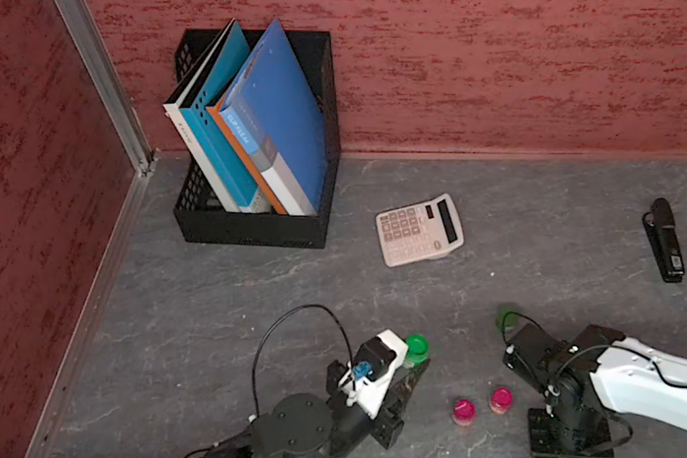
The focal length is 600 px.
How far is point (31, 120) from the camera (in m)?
0.910
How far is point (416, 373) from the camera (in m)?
0.689
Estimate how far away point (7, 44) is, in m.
0.853
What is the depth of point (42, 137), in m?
0.938
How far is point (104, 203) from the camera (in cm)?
112.4
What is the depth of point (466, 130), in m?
1.219
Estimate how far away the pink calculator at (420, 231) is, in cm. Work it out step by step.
Physical size: about 15.2 cm
Endpoints: (379, 241), (462, 221)
Size in pixels = sqrt((462 - 379)^2 + (241 - 221)^2) = 85 px
Distance from the camera = focal length * physical size / size in pixels = 600 * 15.2 / 85 = 107.3 cm
